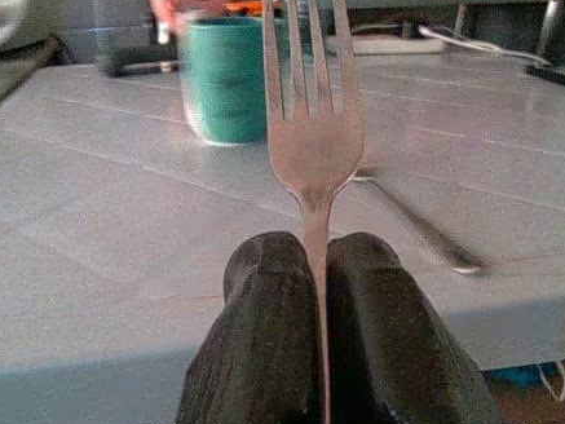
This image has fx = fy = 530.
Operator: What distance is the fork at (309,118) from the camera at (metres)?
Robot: Approximately 0.126m.
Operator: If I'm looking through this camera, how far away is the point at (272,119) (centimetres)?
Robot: The camera is 12.8cm from the point at (272,119).
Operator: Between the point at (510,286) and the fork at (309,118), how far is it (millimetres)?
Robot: It's about 168mm.
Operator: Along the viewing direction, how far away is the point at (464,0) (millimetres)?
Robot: That's 955mm.
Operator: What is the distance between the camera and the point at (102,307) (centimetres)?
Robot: 23.0cm.
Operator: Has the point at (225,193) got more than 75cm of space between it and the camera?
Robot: no
